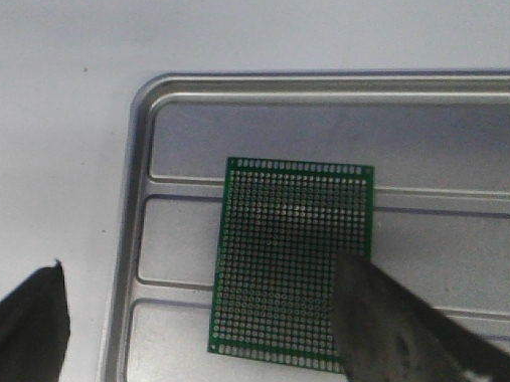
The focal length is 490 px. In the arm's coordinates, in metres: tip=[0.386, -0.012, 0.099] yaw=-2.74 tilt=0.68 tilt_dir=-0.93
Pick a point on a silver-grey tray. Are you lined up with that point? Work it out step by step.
Silver-grey tray: at (436, 133)
Going straight down, the gripper lands at: (245, 305)
Error right in the picture ≈ 0.082 m
Error up in the picture ≈ 0.066 m
Picture right, in the arm's axes = (cos(yaw), sin(yaw)) = (cos(-2.74), sin(-2.74)) = (-0.920, -0.391)
Picture up, in the arm's axes = (-sin(yaw), cos(yaw)) = (0.391, -0.920)
Move = error right × picture right + error up × picture up = 0.082 × (-0.920, -0.391) + 0.066 × (0.391, -0.920) = (-0.050, -0.093) m
Goal = tip + move = (0.386, -0.012) + (-0.050, -0.093) = (0.336, -0.105) m
Distance to move = √((-0.050)² + (-0.093)²) = 0.106 m
Lined up (within 0.02 m)? 0.106 ≥ 0.02, so no
